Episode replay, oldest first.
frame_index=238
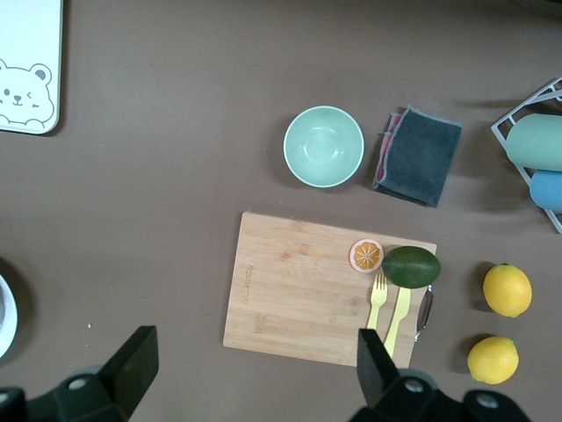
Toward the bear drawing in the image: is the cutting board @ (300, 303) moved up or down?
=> up
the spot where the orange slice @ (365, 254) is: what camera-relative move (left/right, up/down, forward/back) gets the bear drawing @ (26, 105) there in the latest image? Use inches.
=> right by 21.9, down by 9.6, forward by 0.6
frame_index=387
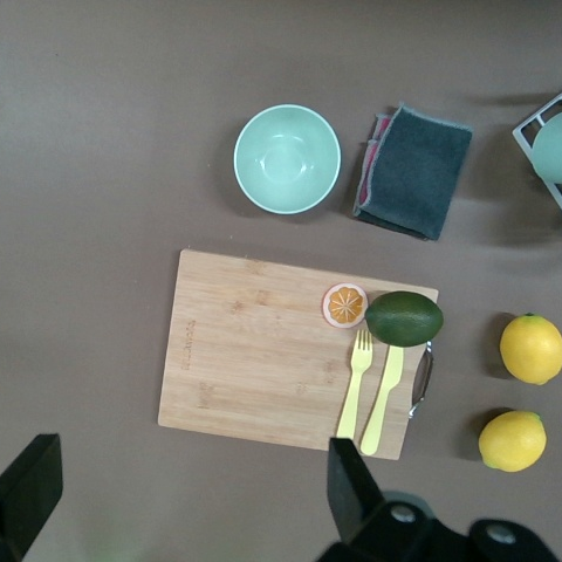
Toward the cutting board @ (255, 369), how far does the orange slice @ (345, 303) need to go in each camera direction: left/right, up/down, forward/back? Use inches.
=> left by 4.4, down by 3.4, forward by 0.8
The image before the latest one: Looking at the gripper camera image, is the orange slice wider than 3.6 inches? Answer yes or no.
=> no
